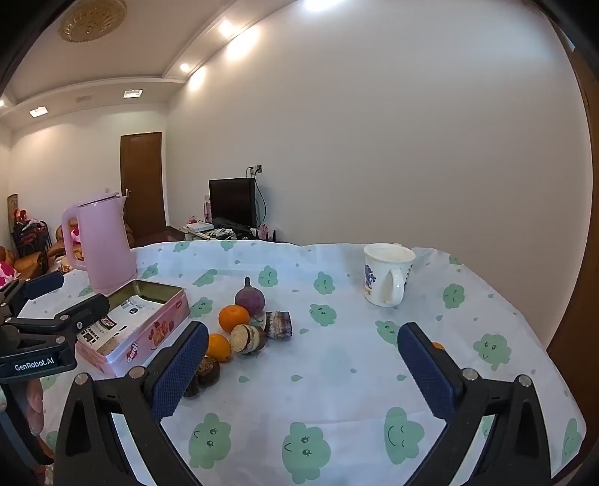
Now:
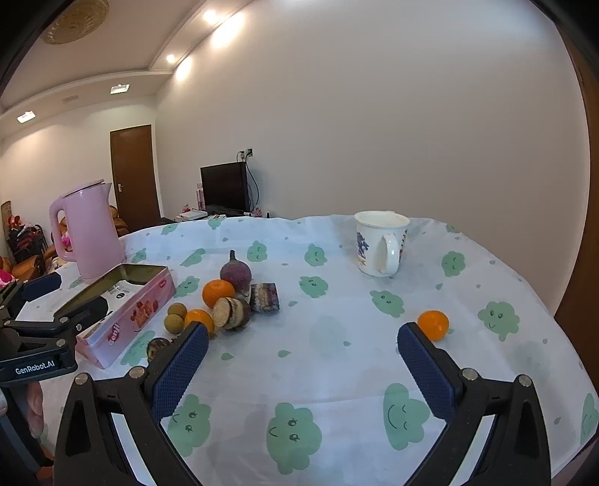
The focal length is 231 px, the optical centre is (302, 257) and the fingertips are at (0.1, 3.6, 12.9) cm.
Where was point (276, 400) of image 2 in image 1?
[290, 420]
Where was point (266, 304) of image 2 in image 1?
[280, 331]
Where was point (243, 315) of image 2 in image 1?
[259, 341]
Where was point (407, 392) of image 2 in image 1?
[405, 415]
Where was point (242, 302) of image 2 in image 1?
[258, 329]
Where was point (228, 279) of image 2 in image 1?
[243, 305]
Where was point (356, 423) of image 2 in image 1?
[360, 441]
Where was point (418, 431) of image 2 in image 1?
[414, 448]
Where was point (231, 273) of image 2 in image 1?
[246, 299]
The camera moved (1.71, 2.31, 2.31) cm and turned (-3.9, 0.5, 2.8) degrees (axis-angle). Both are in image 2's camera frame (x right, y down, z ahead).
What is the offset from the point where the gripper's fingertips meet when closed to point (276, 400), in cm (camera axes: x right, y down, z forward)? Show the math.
Same point in image 1: (290, 420)
Lens distortion: too large to triangulate
Depth by eye ≈ 17.7 cm
Right of the camera ≈ -2.4 cm
Down from the camera ≈ 12.9 cm
From the fingertips = (right, down, depth) - fingertips = (-2.4, 12.9, 17.7) - (0.1, 3.6, 12.9) = (-2.5, 9.3, 4.8) cm
If I closed now, would that point be between the fingertips? no
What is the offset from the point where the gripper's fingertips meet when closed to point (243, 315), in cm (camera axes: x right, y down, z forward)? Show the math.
Same point in image 1: (259, 341)
Lens distortion: small
With the camera's turn undone = (259, 341) rotated by (3.9, -0.5, -2.8) degrees = (262, 326)
Parallax in x = 262 - 243 = 19 px
Pixels from centre = 262 - 302 = -40 px
Depth = (focal length × move right - pixels from centre × move ahead) / parallax = (231 × 1.71 - (-40) × 2.31) / 19 = (395.01 - (-92.4)) / 19 = 487.41 / 19 = 25.7 cm
Right of the camera ≈ -6.9 cm
Down from the camera ≈ 6.7 cm
From the fingertips = (right, down, depth) - fingertips = (-6.9, 6.7, 25.7) - (0.1, 3.6, 12.9) = (-7.0, 3.1, 12.8) cm
If I closed now, would that point be between the fingertips? no
